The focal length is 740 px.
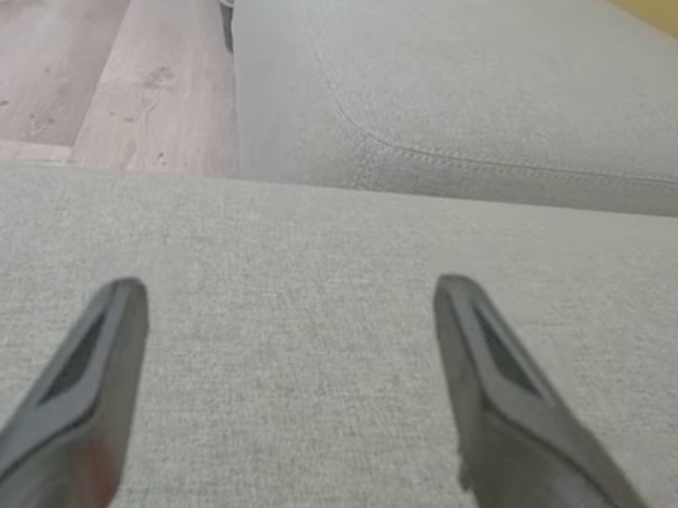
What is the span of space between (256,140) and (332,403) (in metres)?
0.62

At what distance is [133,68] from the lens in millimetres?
1501

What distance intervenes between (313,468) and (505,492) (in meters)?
0.13

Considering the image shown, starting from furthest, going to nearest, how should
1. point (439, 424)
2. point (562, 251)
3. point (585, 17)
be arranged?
1. point (585, 17)
2. point (562, 251)
3. point (439, 424)

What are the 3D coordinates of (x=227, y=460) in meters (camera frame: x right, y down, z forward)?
(-0.031, 0.057, 0.202)

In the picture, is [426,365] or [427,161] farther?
[427,161]

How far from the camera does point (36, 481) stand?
71 mm

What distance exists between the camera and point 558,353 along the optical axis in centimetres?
27.2

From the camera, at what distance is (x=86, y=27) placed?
5.479 feet

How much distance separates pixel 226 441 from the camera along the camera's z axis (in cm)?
20.7

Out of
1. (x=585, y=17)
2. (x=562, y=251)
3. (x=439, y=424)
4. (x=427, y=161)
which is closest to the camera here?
(x=439, y=424)

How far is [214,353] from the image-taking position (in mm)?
238

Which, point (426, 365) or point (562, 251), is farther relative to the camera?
point (562, 251)

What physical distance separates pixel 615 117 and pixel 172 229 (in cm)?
45.5

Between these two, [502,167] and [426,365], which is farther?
[502,167]

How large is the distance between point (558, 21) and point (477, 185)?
383mm

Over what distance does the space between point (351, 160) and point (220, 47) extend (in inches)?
48.76

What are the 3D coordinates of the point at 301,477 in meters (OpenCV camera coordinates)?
(-0.010, 0.061, 0.202)

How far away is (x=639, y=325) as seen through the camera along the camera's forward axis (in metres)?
0.30

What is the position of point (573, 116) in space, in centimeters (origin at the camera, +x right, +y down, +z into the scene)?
(19.2, -11.3, 61.8)

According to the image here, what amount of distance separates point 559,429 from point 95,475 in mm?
51

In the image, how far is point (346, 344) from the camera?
255mm

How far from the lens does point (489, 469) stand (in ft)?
0.29
